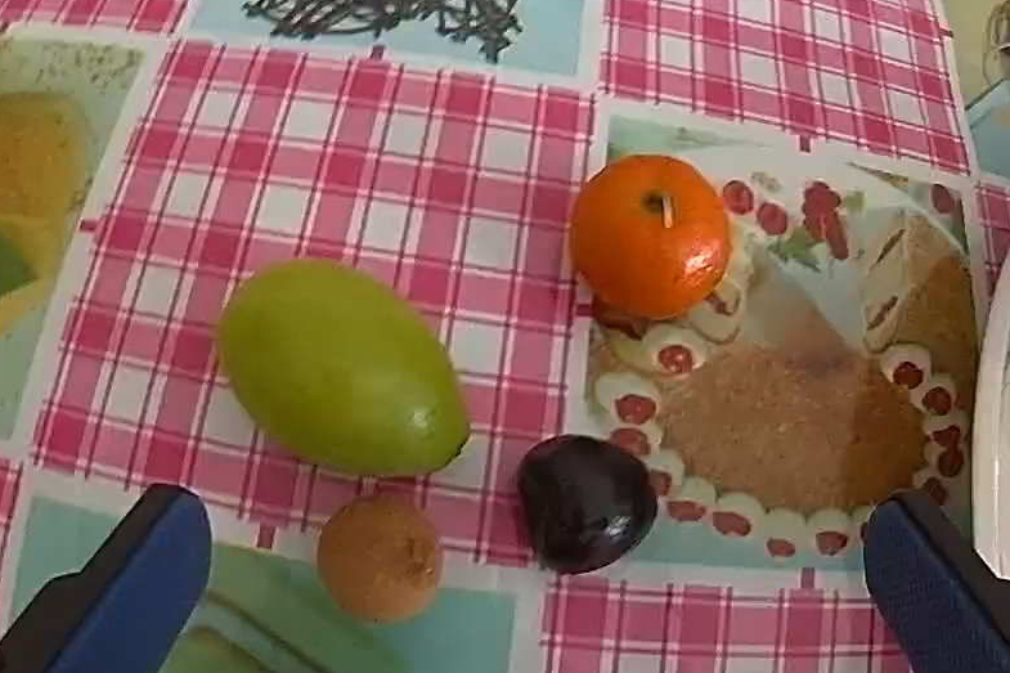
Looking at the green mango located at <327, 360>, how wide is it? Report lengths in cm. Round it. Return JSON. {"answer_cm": 5}
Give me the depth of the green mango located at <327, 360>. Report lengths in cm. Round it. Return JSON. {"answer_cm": 14}
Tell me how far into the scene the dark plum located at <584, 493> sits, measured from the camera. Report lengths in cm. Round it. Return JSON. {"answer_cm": 15}
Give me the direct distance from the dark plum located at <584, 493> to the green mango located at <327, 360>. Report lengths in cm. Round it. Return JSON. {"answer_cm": 5}
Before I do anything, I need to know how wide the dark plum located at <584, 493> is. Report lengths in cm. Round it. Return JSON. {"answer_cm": 3}
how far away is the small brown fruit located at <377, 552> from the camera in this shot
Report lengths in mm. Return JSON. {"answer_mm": 138}
